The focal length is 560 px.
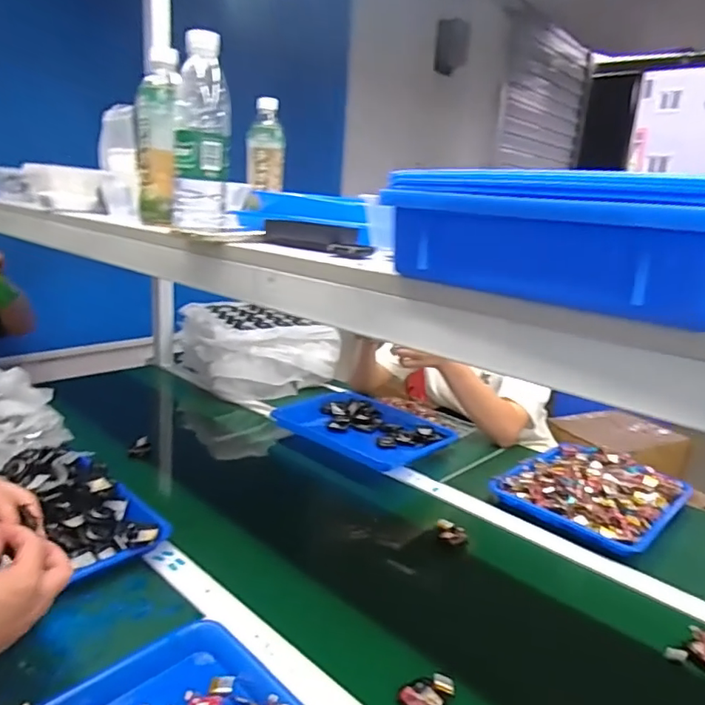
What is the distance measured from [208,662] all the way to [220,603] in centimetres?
8.6

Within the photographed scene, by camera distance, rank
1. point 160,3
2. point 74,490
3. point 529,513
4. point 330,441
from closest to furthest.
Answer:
1. point 74,490
2. point 529,513
3. point 330,441
4. point 160,3

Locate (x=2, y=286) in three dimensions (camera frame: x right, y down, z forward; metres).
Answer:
(-0.825, -0.155, 1.319)

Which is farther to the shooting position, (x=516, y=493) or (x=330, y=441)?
(x=330, y=441)

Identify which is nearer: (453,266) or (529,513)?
(453,266)

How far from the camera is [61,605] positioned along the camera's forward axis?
606mm

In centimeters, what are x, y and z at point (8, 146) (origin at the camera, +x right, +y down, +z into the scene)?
(-68.1, -40.7, 110.8)

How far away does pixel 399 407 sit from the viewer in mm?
1210

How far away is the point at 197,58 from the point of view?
2.071 ft

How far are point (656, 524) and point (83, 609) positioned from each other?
0.786 meters

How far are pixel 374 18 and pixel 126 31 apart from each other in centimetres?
141.4

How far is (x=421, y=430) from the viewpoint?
106.3 cm

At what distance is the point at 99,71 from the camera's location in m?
1.213

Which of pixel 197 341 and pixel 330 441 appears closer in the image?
pixel 330 441

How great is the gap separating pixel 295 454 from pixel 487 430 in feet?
1.250

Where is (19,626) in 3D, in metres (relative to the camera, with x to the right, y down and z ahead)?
(-0.279, 0.230, 0.469)

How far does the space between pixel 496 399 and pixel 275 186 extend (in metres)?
0.577

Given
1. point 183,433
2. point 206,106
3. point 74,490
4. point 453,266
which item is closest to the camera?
point 453,266

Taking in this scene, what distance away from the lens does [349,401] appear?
118.9cm

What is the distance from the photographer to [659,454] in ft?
7.395

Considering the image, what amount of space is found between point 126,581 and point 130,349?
134.6cm

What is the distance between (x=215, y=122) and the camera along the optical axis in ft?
2.135

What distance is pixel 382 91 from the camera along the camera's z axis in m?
2.434
